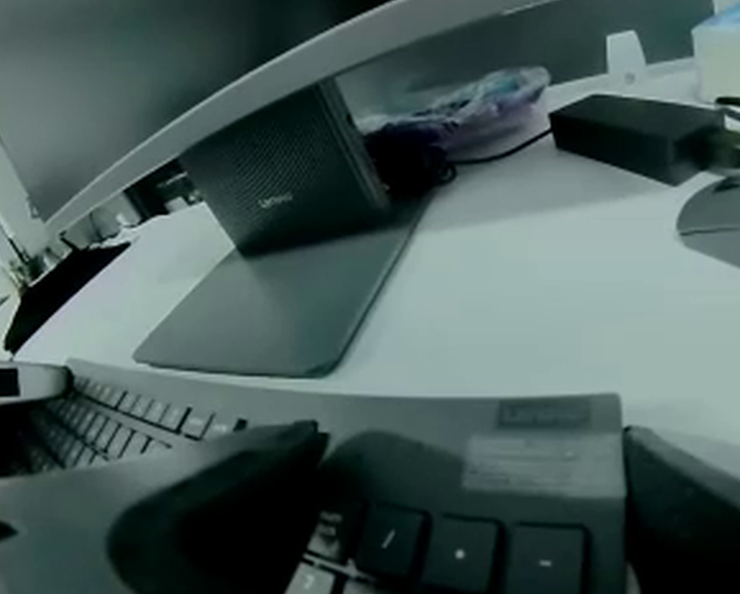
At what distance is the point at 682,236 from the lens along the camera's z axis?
0.141 metres

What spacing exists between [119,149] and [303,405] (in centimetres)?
21.8

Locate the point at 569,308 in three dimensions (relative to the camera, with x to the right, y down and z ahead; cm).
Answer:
(8.3, 0.7, 14.9)

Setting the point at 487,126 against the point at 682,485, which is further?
the point at 487,126

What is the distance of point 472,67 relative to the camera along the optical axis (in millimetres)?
402

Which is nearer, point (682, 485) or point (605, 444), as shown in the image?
point (682, 485)

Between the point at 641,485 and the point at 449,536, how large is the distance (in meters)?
0.045

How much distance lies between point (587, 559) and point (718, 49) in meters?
0.341

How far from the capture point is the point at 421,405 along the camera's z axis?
0.366ft

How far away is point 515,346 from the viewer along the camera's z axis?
149 millimetres

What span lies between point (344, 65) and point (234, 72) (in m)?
0.059

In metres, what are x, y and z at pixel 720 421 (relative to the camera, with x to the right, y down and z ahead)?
(0.101, 0.042, 0.086)

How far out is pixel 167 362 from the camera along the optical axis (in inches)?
10.42

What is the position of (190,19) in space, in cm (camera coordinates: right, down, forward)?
(-8.9, -12.2, 15.0)

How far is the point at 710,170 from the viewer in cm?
15.9

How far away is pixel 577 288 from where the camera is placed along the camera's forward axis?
0.155 m

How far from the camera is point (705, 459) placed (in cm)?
8.2

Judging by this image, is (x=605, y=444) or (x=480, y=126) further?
(x=480, y=126)

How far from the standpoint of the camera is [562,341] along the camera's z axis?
139 millimetres

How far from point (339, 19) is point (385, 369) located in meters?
0.145

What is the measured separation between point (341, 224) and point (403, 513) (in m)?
0.230

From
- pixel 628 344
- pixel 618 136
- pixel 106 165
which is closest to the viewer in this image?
pixel 628 344

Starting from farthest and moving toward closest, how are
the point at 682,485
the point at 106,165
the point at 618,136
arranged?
the point at 106,165
the point at 618,136
the point at 682,485
